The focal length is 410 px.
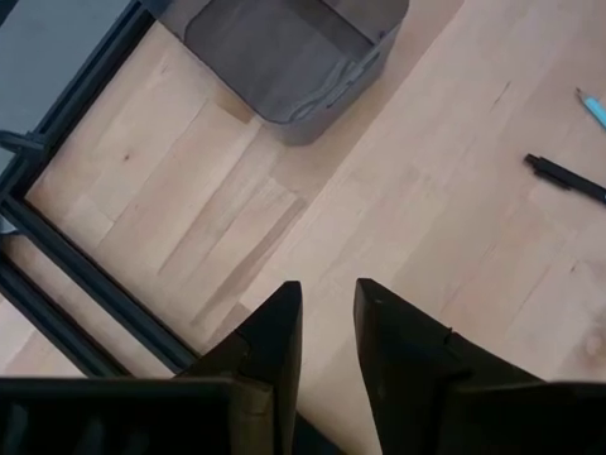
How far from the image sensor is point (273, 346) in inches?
2.73

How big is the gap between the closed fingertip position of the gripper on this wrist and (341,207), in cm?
25.2

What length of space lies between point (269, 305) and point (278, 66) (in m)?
0.34

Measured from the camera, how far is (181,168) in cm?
37.8

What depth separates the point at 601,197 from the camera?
0.33 metres

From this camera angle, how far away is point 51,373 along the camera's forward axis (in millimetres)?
364

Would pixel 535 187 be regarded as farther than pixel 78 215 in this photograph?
No

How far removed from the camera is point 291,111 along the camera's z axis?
373 mm

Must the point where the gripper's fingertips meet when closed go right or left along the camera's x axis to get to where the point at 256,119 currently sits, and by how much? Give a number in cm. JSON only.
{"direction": "left", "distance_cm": 4.8}

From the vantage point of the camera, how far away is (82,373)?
35.9cm

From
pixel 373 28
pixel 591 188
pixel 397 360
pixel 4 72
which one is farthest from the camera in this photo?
pixel 4 72

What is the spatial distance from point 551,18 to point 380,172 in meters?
0.20

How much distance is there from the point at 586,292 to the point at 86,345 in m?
0.41

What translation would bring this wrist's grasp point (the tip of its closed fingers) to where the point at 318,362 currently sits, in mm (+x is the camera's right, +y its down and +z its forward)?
(8, 93, 233)

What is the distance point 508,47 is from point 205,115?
0.27 m

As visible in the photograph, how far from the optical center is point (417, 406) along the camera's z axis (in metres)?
0.07

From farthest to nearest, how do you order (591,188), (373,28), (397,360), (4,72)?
(4,72)
(373,28)
(591,188)
(397,360)

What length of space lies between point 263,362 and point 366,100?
0.34 meters

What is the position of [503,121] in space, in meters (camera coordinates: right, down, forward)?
(0.168, -0.089, 0.351)

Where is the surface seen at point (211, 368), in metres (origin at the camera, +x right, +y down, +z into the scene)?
(-0.014, 0.022, 0.062)

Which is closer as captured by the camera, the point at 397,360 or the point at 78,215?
the point at 397,360

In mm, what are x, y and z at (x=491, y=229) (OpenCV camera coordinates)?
(154, 2, 341)

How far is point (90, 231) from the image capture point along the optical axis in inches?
14.97

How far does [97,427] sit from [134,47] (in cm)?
44.0

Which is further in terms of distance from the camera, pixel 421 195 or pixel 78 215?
pixel 78 215

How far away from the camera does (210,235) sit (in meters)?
0.37

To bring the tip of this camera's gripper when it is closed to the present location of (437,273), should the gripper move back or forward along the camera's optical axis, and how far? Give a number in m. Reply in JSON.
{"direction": "forward", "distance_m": 0.232}
